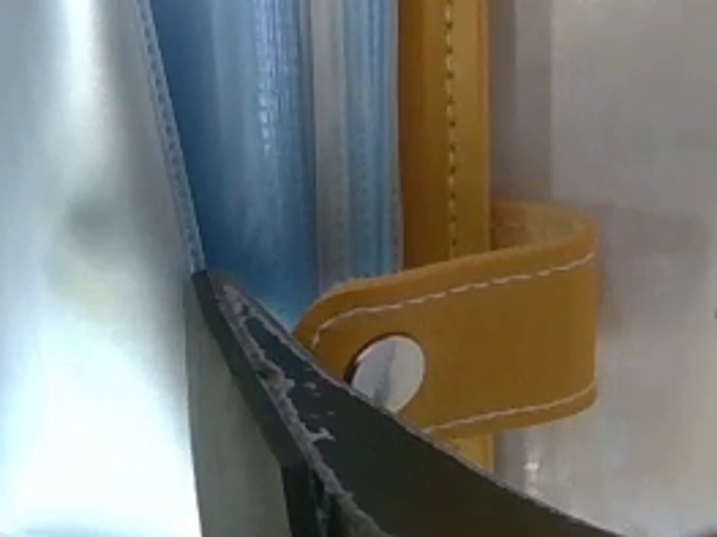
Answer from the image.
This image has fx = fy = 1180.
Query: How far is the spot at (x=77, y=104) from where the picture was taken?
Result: 5.9 in
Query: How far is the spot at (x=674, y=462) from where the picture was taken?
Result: 6.2 in
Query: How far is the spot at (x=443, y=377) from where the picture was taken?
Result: 5.3 in
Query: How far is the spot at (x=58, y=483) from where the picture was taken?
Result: 6.8 in
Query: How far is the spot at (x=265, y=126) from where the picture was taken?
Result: 5.6 in
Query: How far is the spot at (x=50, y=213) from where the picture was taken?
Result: 6.2 in
